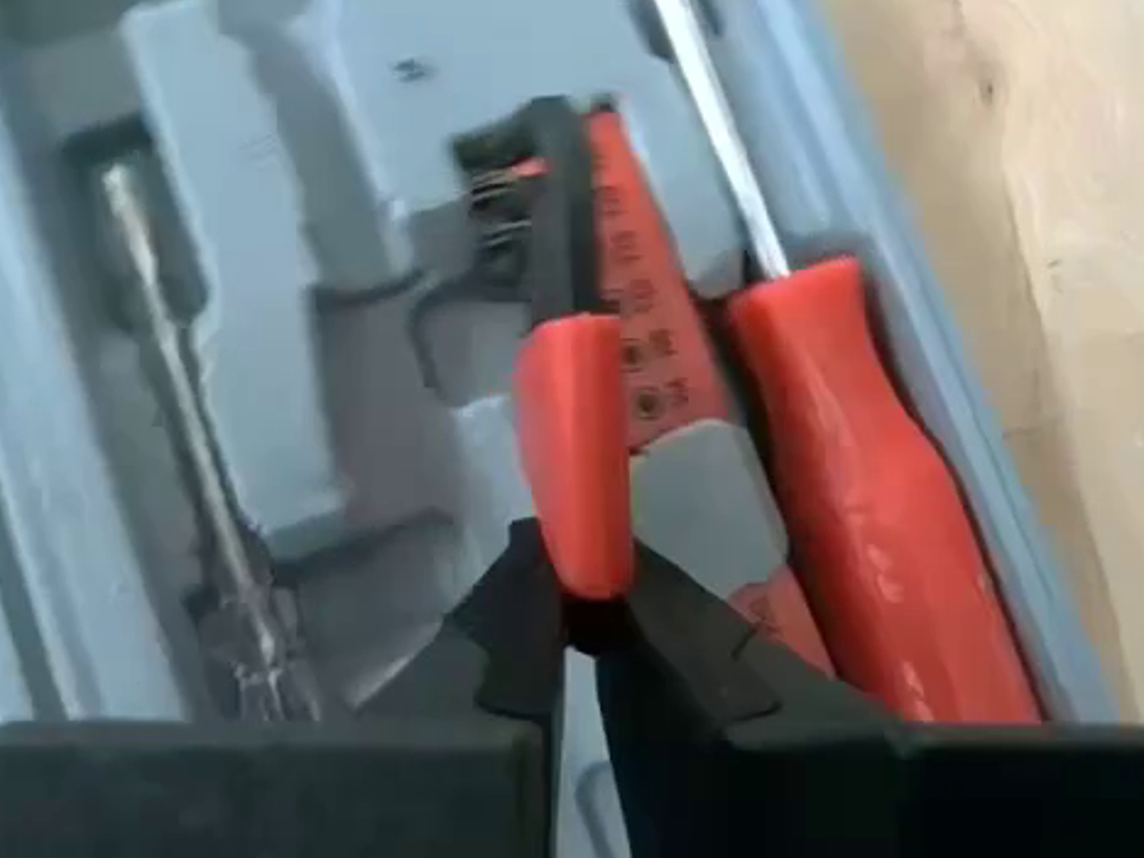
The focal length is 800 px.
<question>Suppose a pointer is wrongly resting on the screwdriver seen at <892, 572> instead of the orange grip seen at <567, 364>. To fix it, should it slide right or left in the picture?</question>
<answer>left</answer>
<question>If a pointer landed on the orange grip seen at <567, 364> when it was meant for the screwdriver seen at <892, 572>, which direction would correct it, right or left?</question>
<answer>right</answer>
